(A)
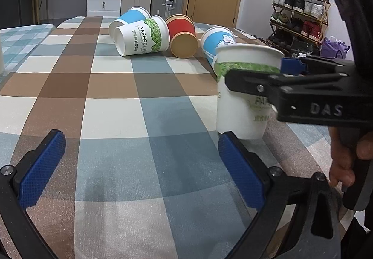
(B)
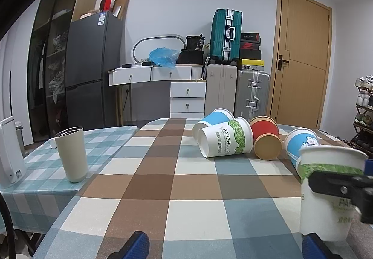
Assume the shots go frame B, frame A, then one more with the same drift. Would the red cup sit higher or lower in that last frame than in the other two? higher
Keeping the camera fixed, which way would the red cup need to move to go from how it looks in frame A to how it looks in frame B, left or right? right
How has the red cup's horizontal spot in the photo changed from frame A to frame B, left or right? right
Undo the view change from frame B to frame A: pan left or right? left
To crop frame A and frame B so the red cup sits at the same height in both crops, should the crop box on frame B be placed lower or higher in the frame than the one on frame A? lower
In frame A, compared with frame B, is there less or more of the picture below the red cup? more
